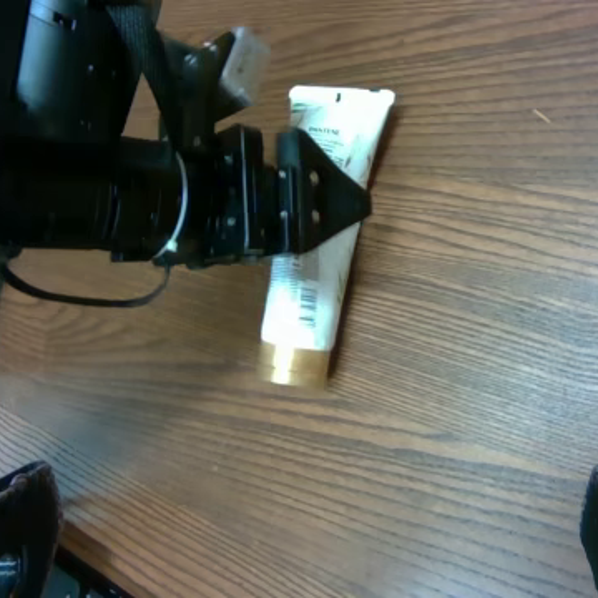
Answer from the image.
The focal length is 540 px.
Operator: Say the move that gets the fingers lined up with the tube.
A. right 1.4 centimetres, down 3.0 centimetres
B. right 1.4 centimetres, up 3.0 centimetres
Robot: B
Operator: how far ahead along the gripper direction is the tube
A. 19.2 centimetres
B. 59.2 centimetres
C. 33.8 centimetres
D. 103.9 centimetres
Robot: C
